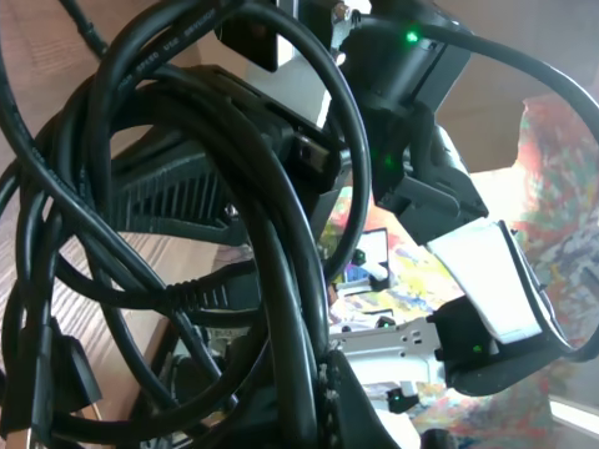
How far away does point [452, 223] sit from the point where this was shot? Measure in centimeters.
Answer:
28.6 cm.
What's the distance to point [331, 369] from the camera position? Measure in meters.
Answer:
0.079 m.
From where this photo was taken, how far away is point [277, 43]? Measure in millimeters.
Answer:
168 mm.
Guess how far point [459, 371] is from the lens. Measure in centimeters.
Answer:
41.3 cm.
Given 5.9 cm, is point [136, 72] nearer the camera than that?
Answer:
No.
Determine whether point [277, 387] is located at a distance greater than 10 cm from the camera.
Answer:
No.
